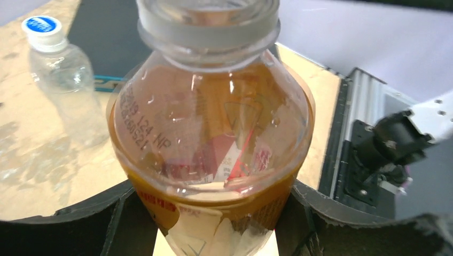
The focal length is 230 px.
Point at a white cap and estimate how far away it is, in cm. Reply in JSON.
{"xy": [41, 26], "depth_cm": 21.9}
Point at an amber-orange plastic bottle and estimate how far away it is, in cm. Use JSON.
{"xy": [211, 118], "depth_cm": 6.4}
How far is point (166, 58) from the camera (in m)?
0.07
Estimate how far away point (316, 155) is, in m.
0.49
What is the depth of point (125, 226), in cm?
8.6
